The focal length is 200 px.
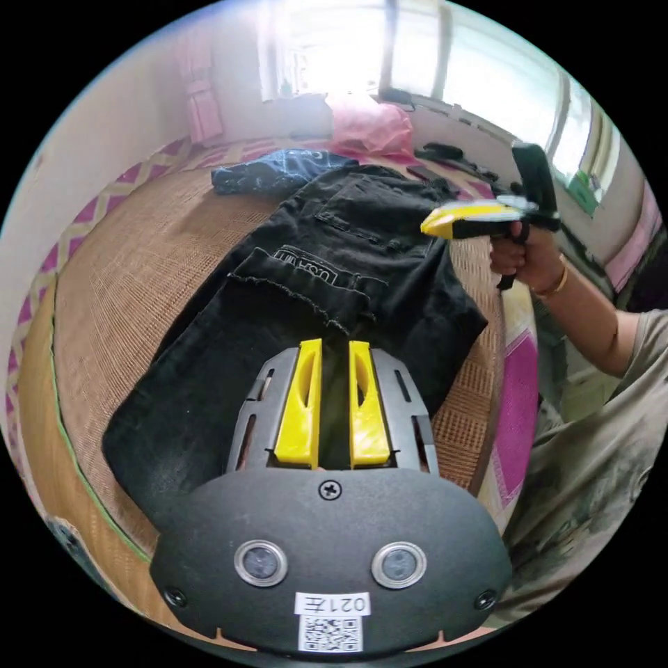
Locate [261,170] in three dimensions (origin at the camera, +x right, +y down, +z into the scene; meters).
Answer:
(-0.214, -0.482, 0.408)

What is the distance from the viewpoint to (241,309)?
0.887 ft

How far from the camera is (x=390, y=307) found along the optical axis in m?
0.269

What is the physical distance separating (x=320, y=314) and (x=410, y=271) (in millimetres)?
167

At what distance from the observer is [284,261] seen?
28.5 cm

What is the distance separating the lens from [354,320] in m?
0.260

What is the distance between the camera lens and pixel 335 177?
42.2 centimetres

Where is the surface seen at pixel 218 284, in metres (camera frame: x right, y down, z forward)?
(-0.202, -0.094, 0.291)

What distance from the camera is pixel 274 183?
42.0 centimetres

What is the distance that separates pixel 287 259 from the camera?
0.957ft

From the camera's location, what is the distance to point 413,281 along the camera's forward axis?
0.281m

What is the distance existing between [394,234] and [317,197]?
0.667 feet

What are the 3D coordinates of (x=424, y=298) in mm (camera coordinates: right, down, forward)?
(136, -63, 282)

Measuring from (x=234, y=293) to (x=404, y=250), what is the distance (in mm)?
306

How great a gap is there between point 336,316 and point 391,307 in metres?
0.079

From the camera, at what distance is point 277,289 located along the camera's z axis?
0.896ft

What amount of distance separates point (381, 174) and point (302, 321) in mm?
524
